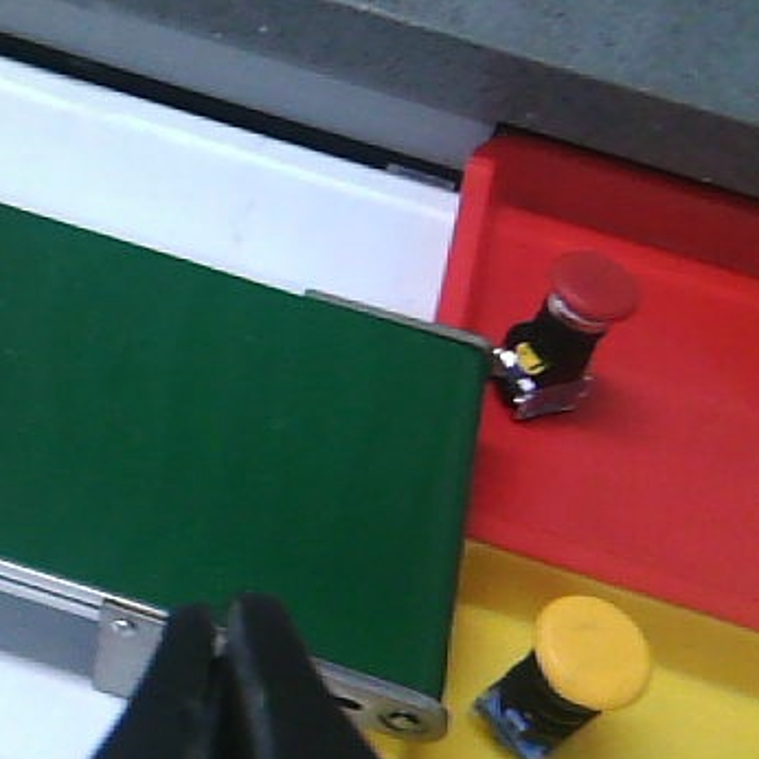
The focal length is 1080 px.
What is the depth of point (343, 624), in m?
0.344
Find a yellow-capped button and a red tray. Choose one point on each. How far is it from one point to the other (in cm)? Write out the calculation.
Yellow-capped button: pixel (591, 648), depth ~ 34.5 cm
Red tray: pixel (738, 477), depth ~ 48.8 cm
Difference across the image ~ 12.2 cm
Depth difference = 48.8 - 34.5 = 14.3 cm
Total distance = sqrt(difference across the image**2 + depth difference**2) = sqrt(12.2**2 + 14.3**2) = 18.8 cm
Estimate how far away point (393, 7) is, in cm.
51.5
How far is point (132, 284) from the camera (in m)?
0.417
